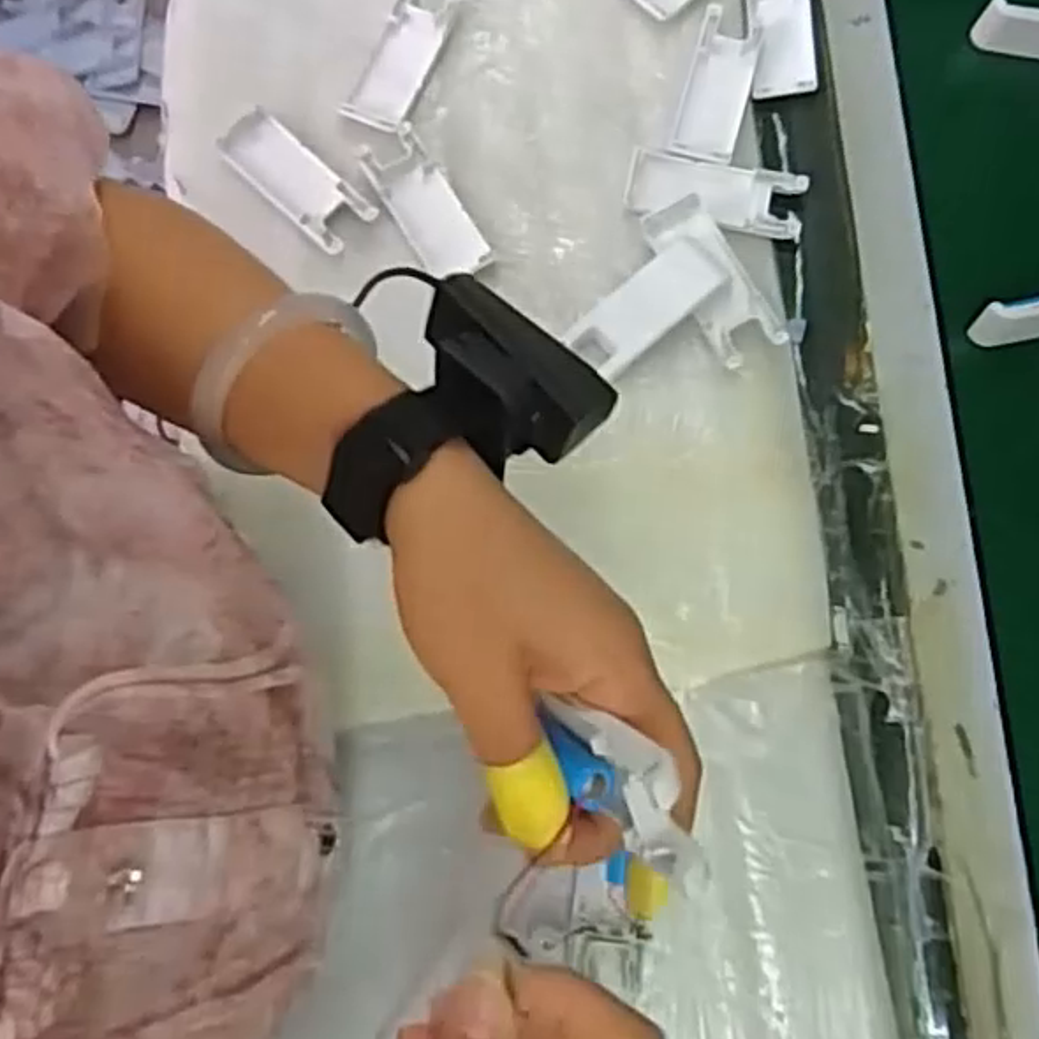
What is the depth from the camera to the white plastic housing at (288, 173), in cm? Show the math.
Opposite edges: (220, 139), (343, 248)
Actual size across the view ≈ 9.9 cm
Size in pixels = √((343 - 220)² + (248 - 139)²) = 164 px
Focal length ≈ 1030 px
Depth = focal length × actual size / size in pixels = 1030 × 9.9 / 164 = 62.2 cm
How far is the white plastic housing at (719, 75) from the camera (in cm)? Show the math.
Opposite edges: (721, 11), (681, 153)
Actual size across the view ≈ 9.0 cm
Size in pixels = √((721 - 681)² + (153 - 11)²) = 148 px
Depth = focal length × actual size / size in pixels = 1030 × 9.0 / 148 = 62.6 cm
